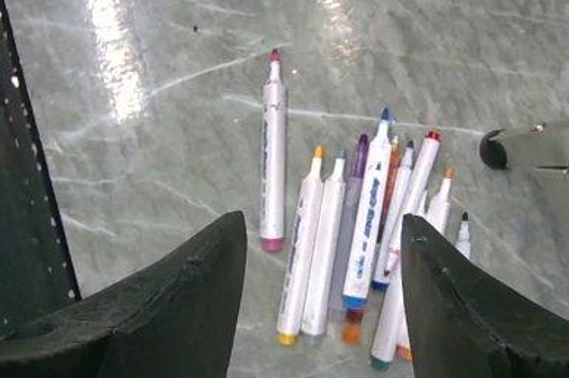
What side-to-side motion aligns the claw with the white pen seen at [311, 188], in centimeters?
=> left by 1.2 cm
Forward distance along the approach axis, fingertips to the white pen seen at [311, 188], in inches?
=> 4.4 in
